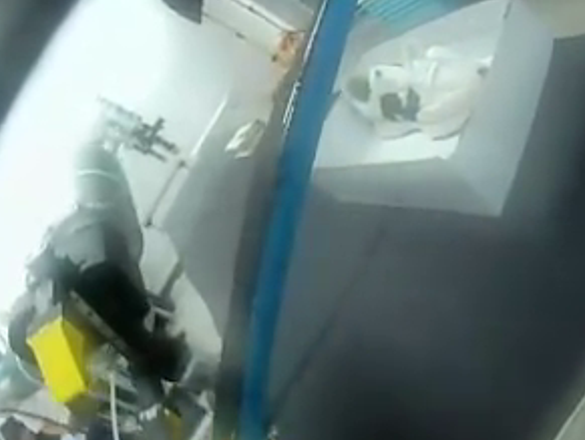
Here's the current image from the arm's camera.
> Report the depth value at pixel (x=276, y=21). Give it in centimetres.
About 472.1 centimetres
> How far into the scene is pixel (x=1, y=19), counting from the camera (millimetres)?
About 3429 millimetres
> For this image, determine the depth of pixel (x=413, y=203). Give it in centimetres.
About 57.1 centimetres
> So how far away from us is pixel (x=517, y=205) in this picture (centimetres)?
About 42.1 centimetres
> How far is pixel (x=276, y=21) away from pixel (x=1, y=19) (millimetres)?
About 3136 millimetres
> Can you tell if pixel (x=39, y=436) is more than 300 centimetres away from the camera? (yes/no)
No
